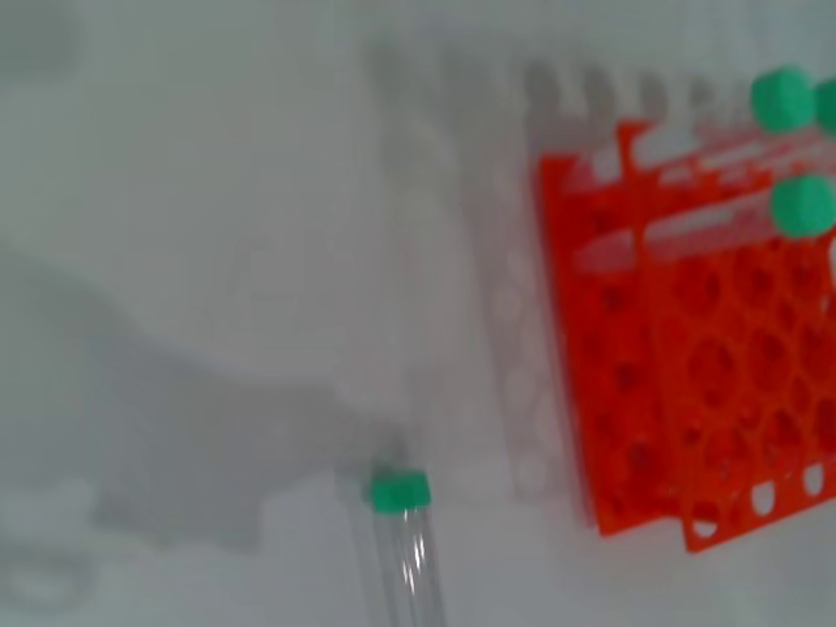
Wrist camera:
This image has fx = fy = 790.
The cap less wide than 0.38in? Format: JSON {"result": false}
